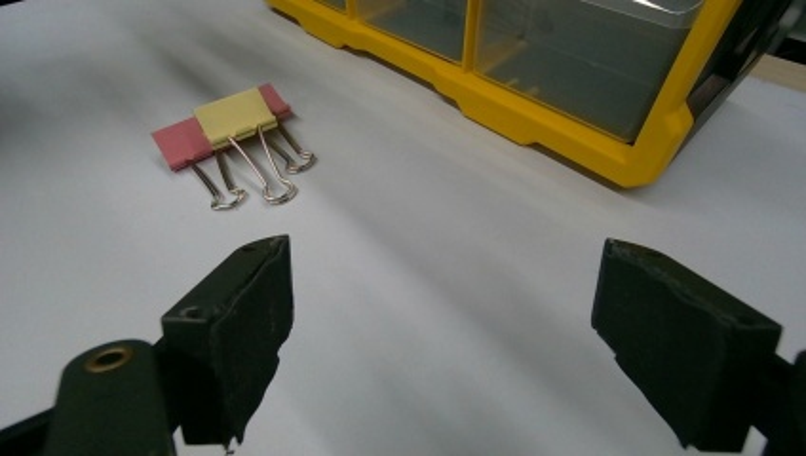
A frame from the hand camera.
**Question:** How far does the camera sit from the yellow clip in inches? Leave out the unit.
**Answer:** 10

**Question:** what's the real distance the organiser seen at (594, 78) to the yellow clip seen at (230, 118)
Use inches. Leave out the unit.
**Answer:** 8

